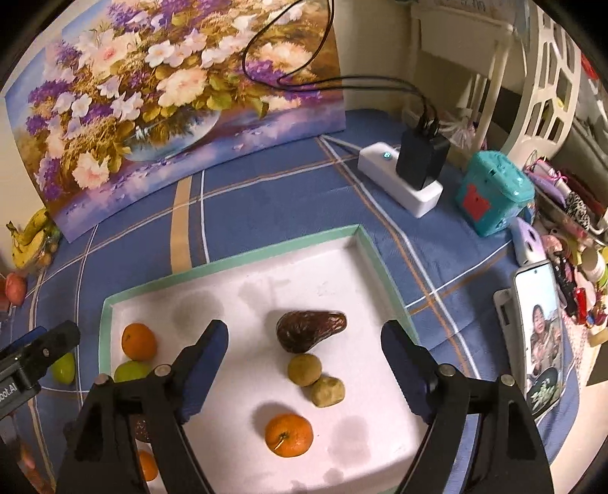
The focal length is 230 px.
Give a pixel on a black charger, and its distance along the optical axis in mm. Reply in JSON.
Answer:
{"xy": [410, 171], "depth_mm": 221}

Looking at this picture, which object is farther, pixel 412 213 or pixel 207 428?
pixel 412 213

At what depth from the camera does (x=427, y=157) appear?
0.190m

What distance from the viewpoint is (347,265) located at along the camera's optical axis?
0.719ft

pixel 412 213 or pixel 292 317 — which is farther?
pixel 412 213

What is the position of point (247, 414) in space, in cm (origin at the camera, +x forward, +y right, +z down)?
(15.5, -4.5, 12.4)

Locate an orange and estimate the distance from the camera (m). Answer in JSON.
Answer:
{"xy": [289, 435], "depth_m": 0.124}

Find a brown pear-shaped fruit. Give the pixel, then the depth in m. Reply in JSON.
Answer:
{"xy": [310, 331], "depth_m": 0.164}

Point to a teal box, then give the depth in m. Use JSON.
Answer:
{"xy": [494, 194], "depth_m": 0.182}

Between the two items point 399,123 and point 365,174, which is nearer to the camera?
point 365,174

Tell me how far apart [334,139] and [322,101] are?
0.219 ft

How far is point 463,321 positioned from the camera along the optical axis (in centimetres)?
17.9

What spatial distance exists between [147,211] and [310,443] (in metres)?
0.355

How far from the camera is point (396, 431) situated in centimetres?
13.8

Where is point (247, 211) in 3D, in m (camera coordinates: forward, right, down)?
(0.263, -0.065, -0.057)

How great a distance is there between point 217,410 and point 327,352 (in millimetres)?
107

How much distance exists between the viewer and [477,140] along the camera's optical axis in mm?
277

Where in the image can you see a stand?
(505, 311)

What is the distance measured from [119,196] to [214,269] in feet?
0.880

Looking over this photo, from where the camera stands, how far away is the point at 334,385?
0.481ft

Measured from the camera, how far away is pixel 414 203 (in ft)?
0.784

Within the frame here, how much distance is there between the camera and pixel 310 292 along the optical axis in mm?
208
